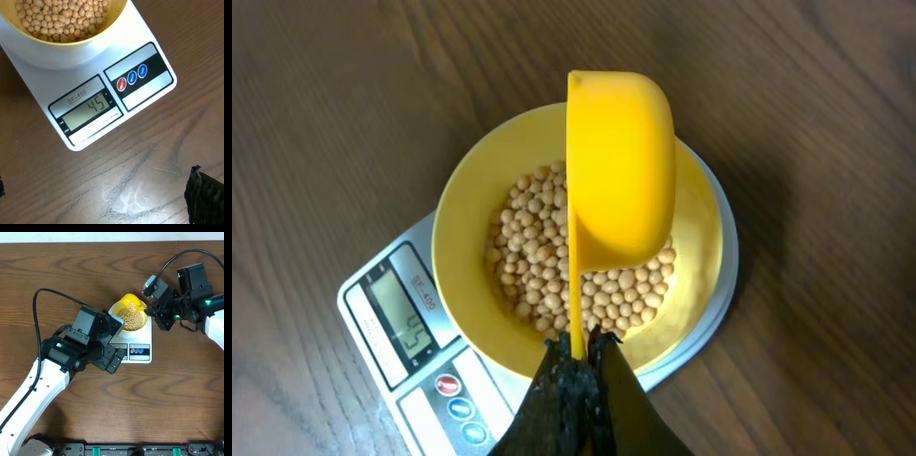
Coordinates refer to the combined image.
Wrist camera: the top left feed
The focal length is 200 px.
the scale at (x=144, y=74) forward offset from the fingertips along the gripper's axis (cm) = 16
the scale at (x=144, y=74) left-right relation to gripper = right
